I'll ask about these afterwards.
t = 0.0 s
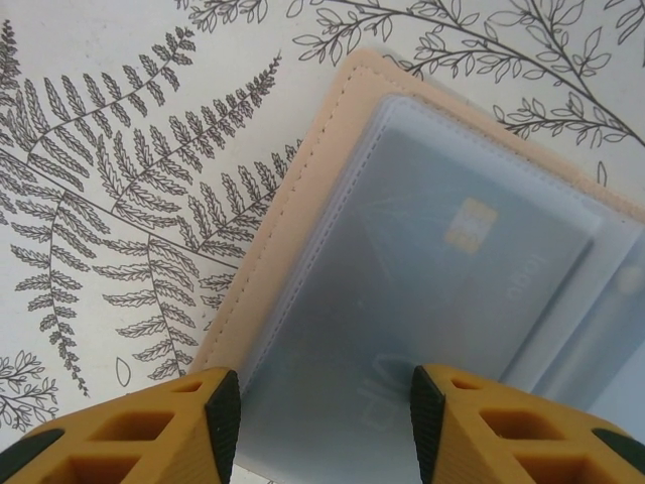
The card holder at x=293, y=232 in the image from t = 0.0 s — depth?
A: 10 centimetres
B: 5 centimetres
A
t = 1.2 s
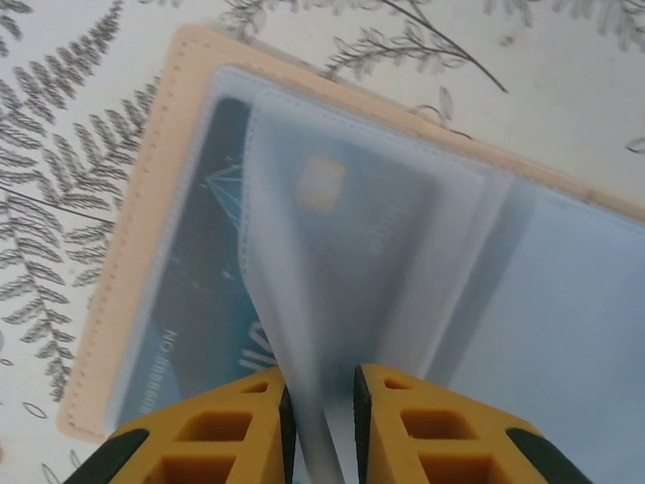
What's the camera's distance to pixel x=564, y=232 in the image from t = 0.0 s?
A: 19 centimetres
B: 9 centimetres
B
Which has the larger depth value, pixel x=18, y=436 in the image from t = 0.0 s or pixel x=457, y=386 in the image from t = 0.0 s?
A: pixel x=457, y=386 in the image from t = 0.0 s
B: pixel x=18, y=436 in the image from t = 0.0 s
B
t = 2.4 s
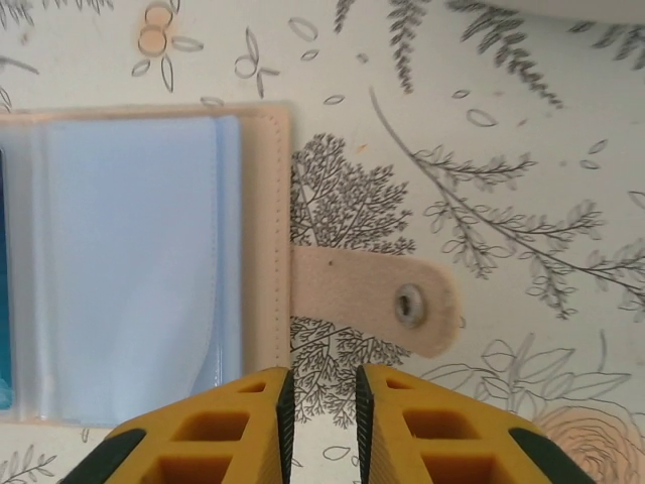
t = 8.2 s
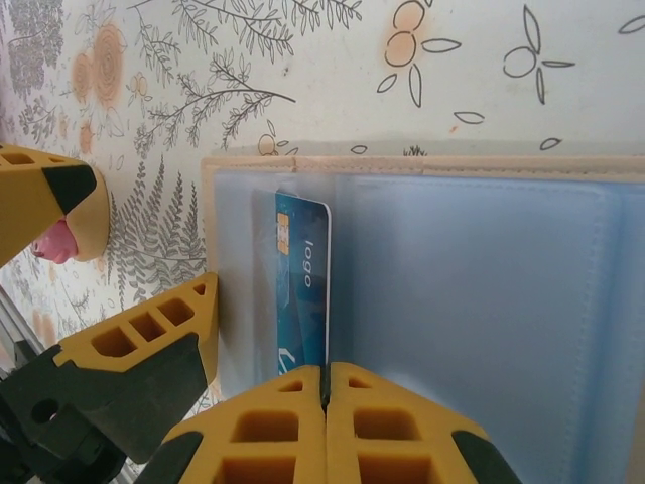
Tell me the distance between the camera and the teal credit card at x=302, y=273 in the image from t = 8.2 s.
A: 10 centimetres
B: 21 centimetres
A
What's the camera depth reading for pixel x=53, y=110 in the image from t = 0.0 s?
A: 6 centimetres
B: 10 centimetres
B
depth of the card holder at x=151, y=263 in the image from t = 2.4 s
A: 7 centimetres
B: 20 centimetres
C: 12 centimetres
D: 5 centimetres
C
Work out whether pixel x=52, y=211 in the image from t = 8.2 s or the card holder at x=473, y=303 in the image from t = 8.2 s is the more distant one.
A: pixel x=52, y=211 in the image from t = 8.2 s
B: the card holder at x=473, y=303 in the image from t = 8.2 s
A
